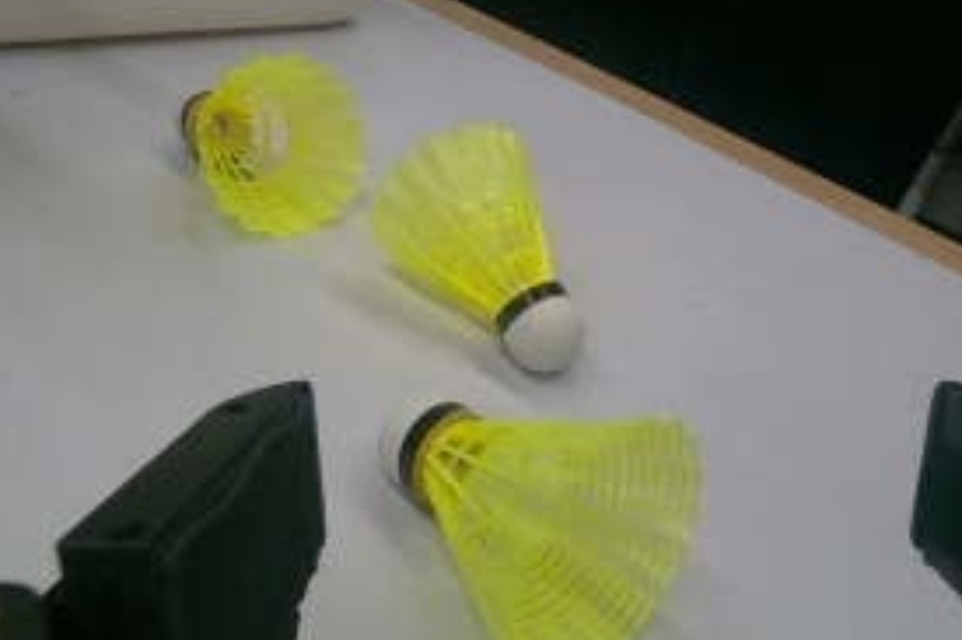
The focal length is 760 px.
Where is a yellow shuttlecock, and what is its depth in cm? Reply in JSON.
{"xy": [585, 578], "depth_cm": 19.2}
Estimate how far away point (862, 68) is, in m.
1.552
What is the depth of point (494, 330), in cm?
27.0
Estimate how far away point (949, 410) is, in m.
0.089
